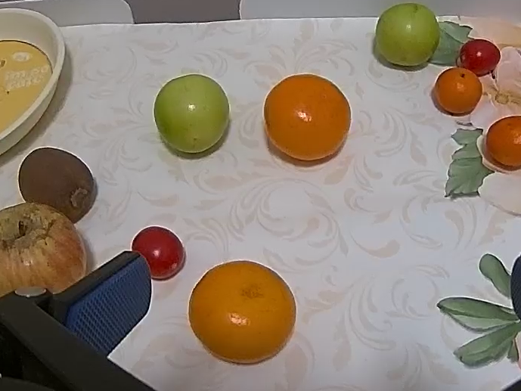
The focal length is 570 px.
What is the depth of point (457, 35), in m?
0.490
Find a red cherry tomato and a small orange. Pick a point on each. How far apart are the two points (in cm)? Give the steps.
Red cherry tomato: at (157, 244), depth ≈ 32.9 cm
Small orange: at (514, 138), depth ≈ 38.2 cm
Gap in the image plane ≈ 24.4 cm
Depth gap = 38.2 - 32.9 = 5.3 cm
Straight-line distance = √(gap in the image plane² + depth gap²) = √(24.4² + 5.3²) = 25.0 cm
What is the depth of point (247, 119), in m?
0.433
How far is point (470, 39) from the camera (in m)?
0.465
